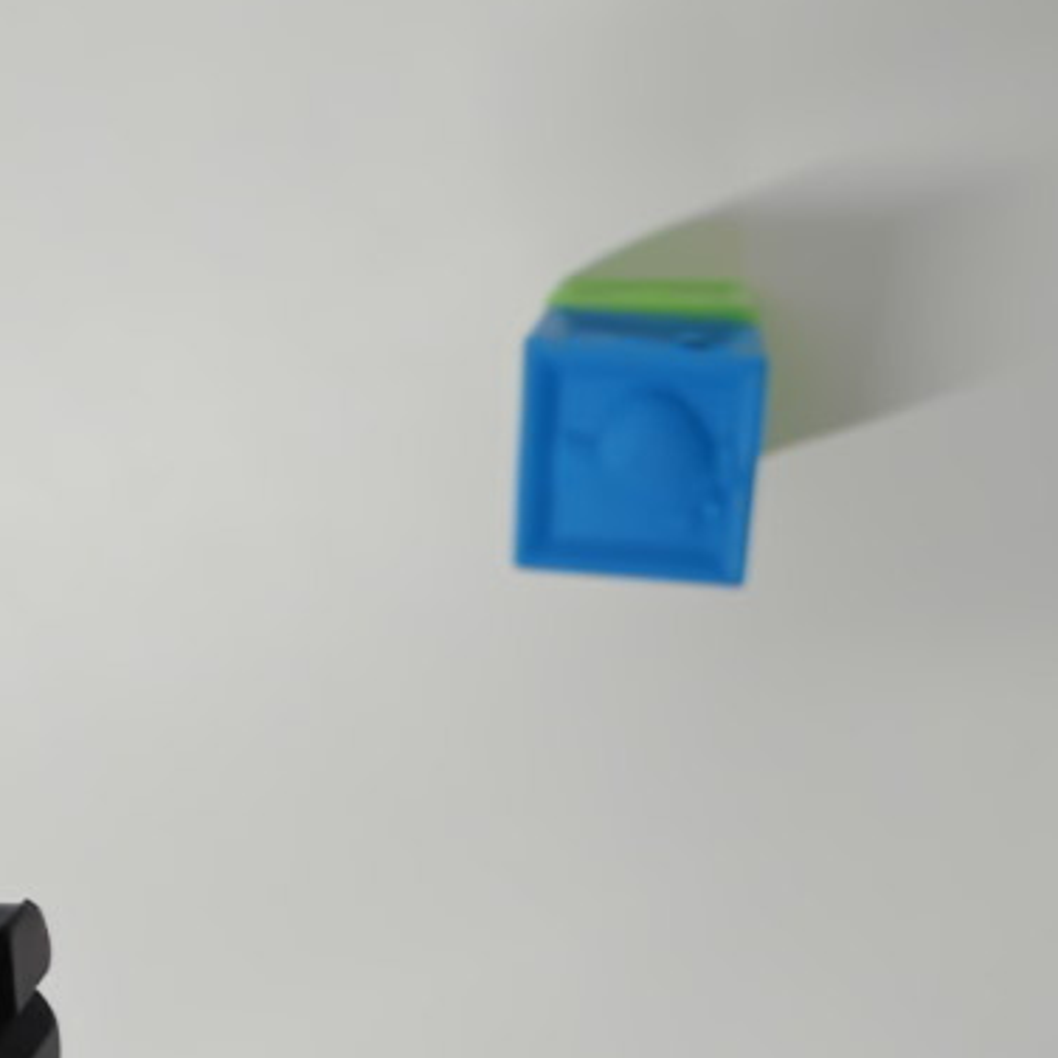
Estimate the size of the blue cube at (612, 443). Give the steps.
Actual span ≈ 5.2 cm
Edges: (524, 438), (757, 452)
Span in the image = sqrt((757 - 524)^2 + (452 - 438)^2) = 233 px
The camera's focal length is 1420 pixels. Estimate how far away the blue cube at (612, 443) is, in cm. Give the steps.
Distance = focal length * actual span / span in the image = 1420 * 5.2 / 233 = 31.7 cm
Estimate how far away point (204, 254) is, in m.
0.41
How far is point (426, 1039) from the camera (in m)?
0.48
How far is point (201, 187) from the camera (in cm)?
40.4
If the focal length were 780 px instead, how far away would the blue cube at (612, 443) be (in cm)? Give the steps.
Distance = focal length * actual span / span in the image = 780 * 5.2 / 233 = 17.4 cm
